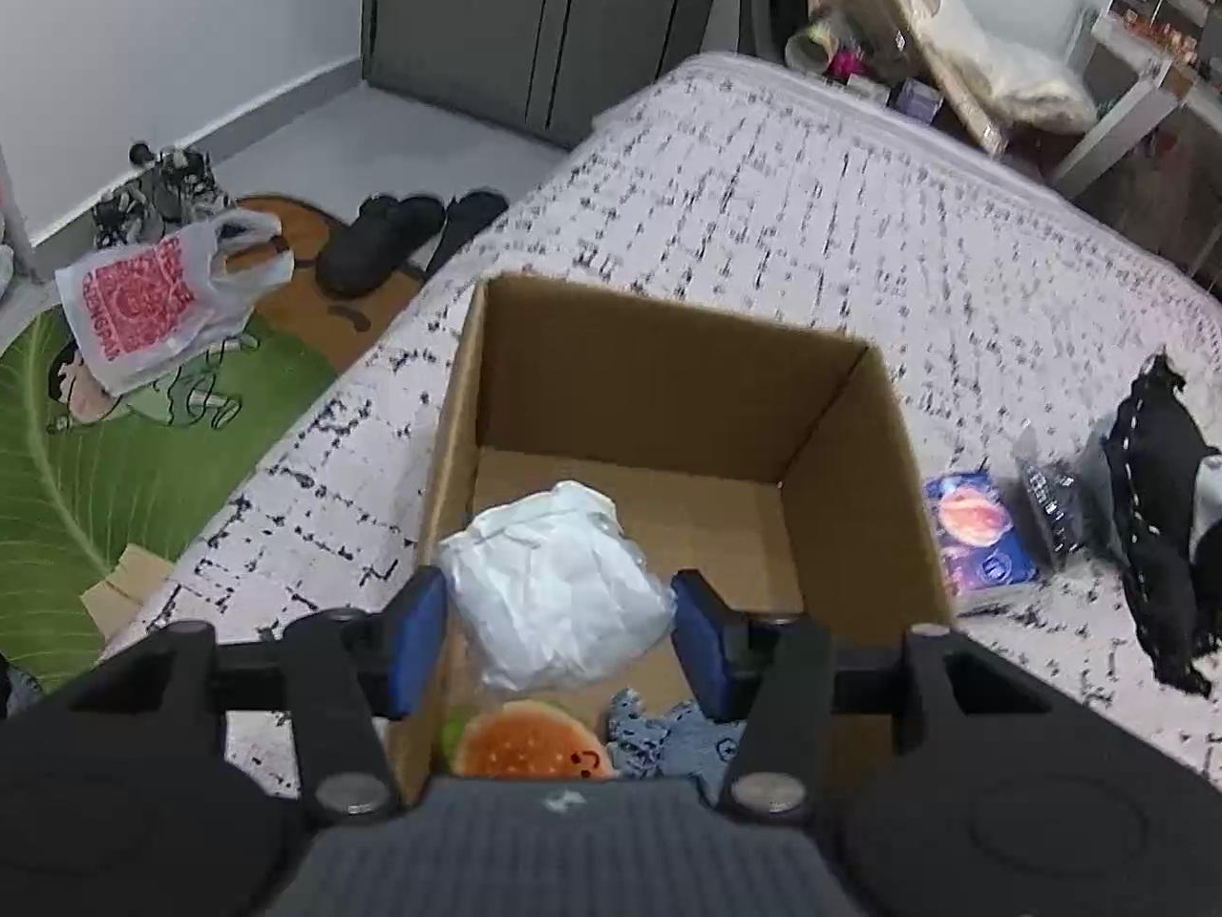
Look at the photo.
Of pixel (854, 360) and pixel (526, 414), pixel (854, 360) is higher.
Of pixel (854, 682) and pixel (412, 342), pixel (412, 342) is lower.
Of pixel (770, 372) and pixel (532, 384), pixel (532, 384) is lower.
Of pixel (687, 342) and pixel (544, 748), pixel (544, 748) is lower.
